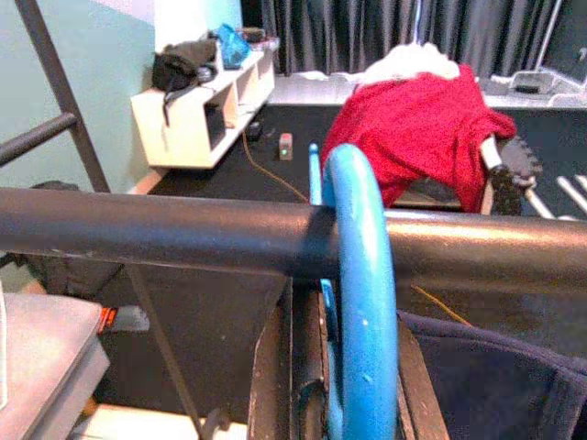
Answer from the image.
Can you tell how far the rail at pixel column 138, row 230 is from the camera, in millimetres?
93

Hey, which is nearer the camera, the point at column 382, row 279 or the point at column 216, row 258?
point at column 382, row 279

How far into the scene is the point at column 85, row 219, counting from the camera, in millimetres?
95

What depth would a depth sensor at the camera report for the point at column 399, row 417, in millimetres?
66

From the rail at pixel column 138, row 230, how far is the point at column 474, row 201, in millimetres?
1220

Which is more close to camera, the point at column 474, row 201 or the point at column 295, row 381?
point at column 295, row 381

